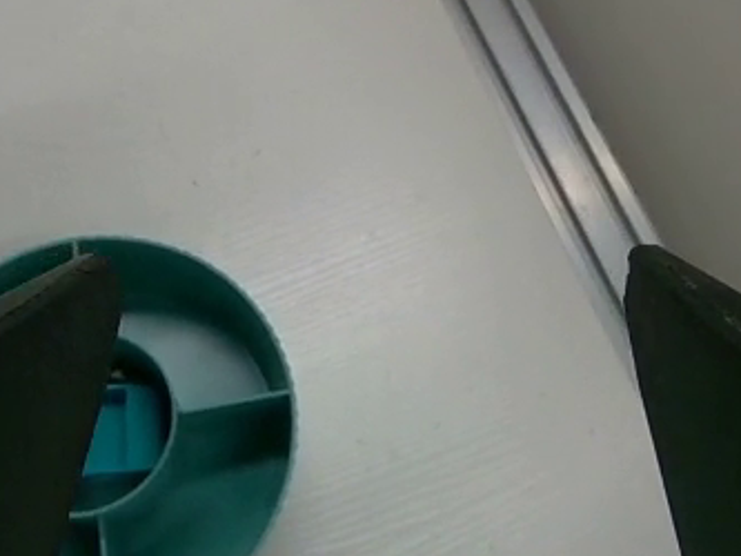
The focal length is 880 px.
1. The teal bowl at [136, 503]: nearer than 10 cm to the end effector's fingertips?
no
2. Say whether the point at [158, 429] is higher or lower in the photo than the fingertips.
lower
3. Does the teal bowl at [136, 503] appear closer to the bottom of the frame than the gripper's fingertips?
yes
